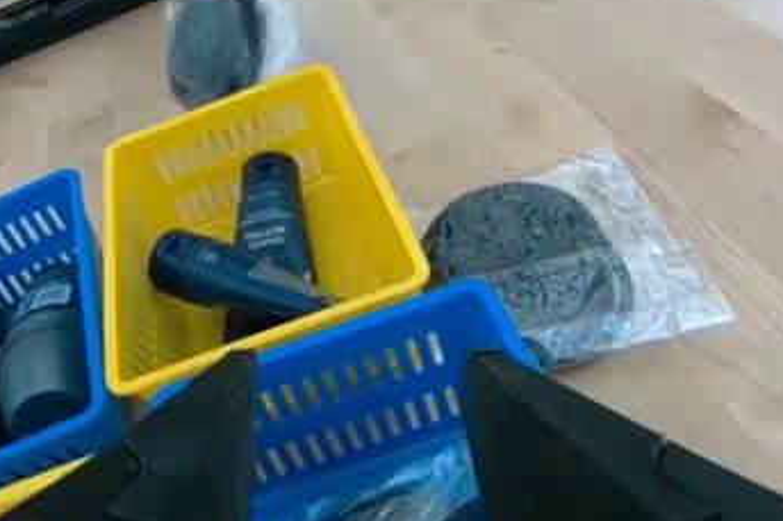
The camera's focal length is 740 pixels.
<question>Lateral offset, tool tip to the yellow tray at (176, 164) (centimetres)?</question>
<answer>6.5 centimetres to the left.</answer>
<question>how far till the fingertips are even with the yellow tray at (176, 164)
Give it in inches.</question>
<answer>9.9 inches.</answer>
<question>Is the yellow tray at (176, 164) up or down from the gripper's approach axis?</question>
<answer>Down.</answer>
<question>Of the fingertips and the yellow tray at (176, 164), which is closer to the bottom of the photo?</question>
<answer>The fingertips.</answer>
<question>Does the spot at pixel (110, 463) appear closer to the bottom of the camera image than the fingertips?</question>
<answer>Yes.</answer>
